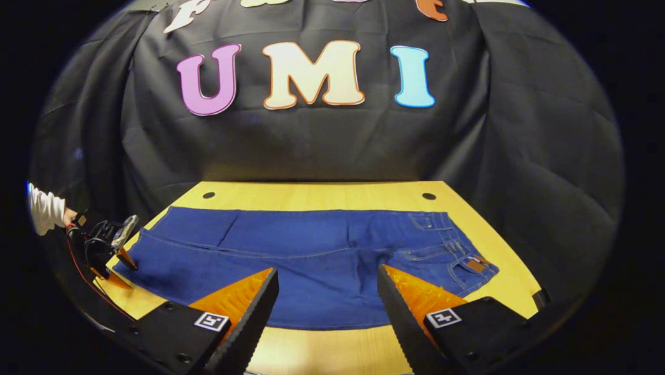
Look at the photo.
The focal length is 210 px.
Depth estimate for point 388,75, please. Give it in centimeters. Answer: 57.5 centimeters.
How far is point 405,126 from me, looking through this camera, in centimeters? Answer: 67.0 centimeters.
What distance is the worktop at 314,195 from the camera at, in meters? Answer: 0.670 meters.
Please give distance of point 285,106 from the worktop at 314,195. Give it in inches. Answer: 14.0 inches.
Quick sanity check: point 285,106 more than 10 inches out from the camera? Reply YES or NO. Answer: YES.
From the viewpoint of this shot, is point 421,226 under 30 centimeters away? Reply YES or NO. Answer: NO.
